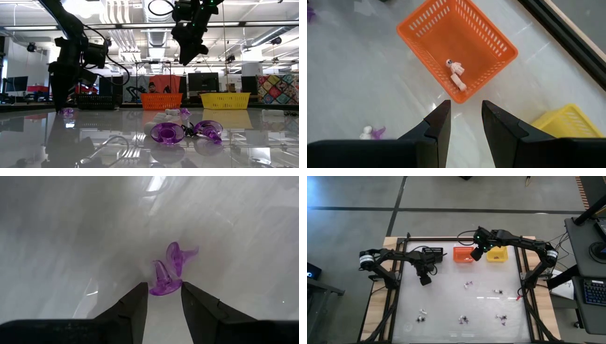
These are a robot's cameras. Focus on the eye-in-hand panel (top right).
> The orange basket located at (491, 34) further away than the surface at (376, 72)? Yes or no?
no
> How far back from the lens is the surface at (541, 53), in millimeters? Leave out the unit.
265
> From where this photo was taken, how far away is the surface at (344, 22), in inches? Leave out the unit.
11.9
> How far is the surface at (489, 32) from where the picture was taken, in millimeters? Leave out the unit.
232
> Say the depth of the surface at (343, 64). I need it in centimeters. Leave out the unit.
29.7
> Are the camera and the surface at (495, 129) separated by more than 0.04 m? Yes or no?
yes
